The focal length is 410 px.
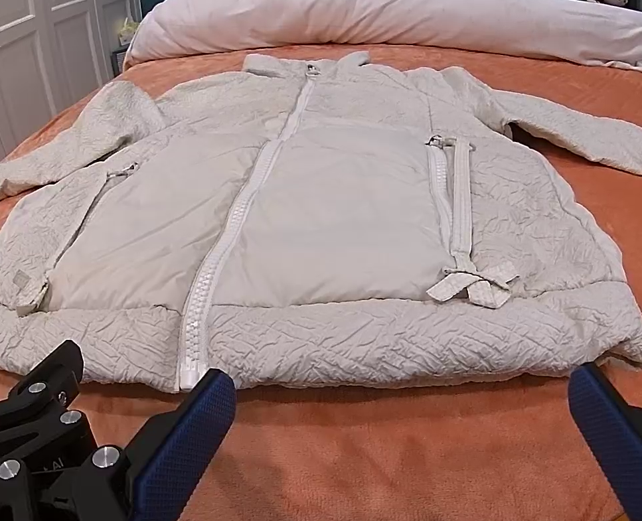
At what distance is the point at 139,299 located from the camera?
0.688 ft

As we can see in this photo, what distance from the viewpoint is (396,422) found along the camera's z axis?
19.3cm

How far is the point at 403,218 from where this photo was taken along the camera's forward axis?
240mm

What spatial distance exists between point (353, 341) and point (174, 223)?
160 millimetres

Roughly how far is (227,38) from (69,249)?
961 mm

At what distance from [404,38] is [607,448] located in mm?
1032

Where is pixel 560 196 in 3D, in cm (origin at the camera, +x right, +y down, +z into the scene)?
(18.2, -4.9, 27.3)

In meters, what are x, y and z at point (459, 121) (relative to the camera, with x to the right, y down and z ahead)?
(0.148, -0.154, 0.415)

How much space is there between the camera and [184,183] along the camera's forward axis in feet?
1.020

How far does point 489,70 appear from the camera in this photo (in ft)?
2.387

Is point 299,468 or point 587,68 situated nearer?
point 299,468

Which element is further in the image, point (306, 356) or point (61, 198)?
point (61, 198)

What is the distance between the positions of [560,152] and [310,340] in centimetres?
39.3

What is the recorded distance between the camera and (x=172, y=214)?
276mm

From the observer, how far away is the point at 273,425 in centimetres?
20.0

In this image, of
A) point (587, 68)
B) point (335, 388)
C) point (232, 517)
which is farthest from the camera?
point (587, 68)

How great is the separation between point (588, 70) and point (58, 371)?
1.123 metres

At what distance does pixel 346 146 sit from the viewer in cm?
32.7

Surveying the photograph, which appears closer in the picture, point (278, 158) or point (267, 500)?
point (267, 500)

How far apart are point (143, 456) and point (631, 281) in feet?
1.044

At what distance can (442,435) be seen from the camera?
0.605 feet

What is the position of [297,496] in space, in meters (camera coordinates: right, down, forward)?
(-0.016, 0.111, 0.171)

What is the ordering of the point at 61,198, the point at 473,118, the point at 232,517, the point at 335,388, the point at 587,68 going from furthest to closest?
the point at 587,68 > the point at 473,118 > the point at 61,198 > the point at 335,388 > the point at 232,517
